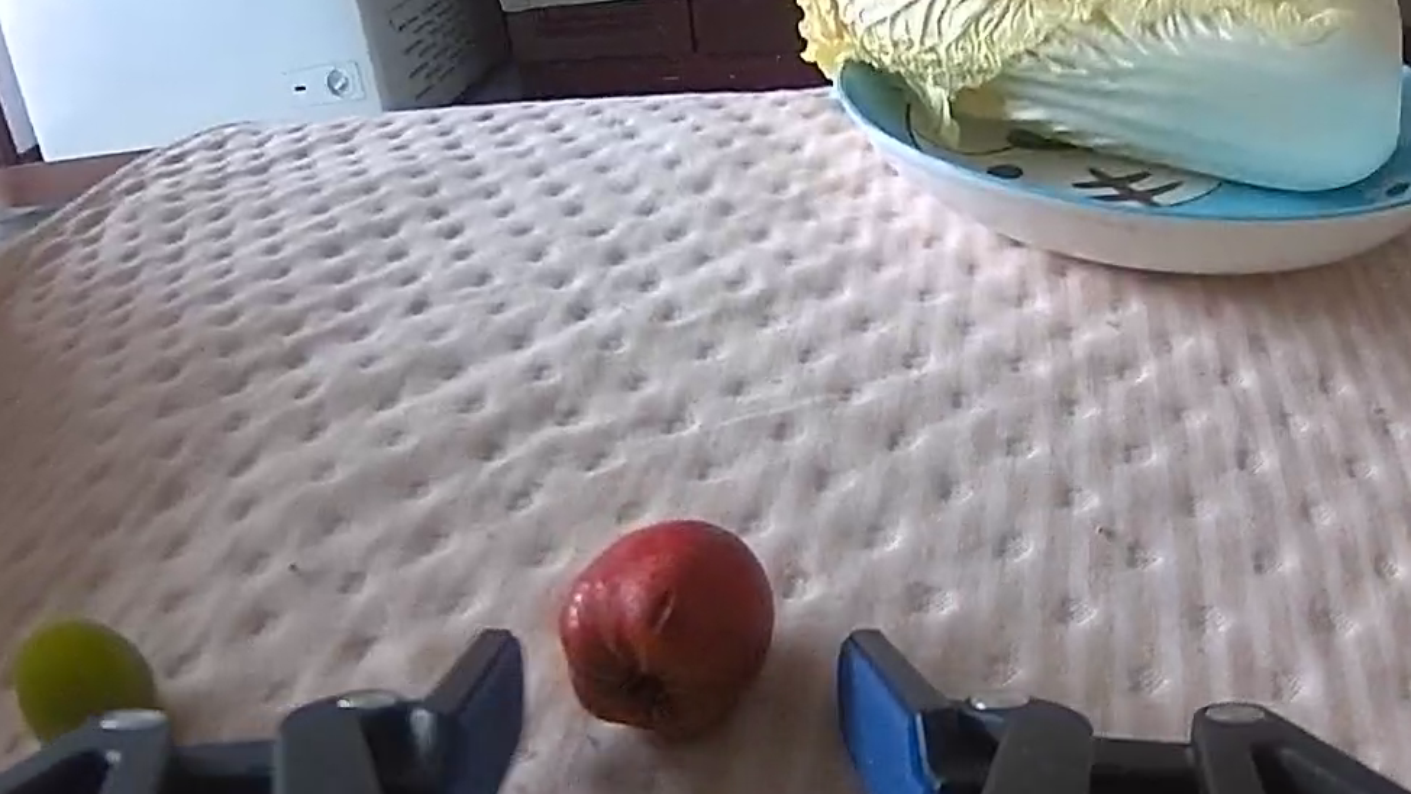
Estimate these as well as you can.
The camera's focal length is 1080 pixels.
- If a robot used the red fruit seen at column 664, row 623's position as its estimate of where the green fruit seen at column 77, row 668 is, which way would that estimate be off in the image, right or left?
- Right
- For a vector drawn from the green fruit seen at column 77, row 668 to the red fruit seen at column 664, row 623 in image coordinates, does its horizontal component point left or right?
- Right
